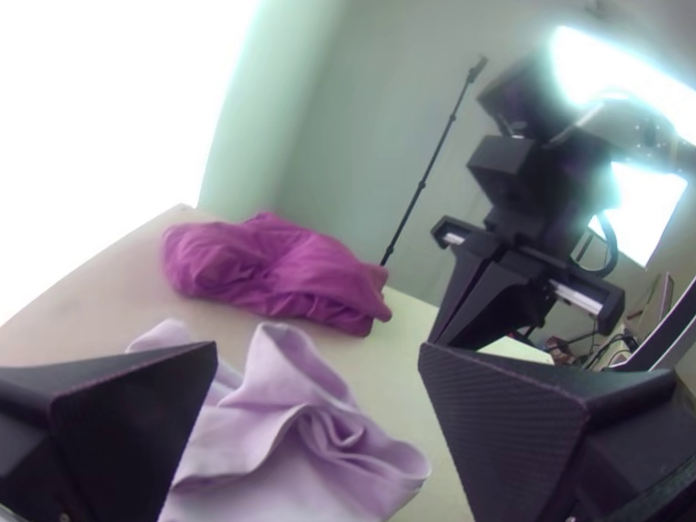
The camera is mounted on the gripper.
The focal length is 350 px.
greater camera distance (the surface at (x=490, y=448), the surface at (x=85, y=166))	surface at (x=85, y=166)
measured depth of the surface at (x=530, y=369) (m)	0.066
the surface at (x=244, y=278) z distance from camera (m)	0.395
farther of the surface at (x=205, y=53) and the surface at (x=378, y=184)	surface at (x=378, y=184)
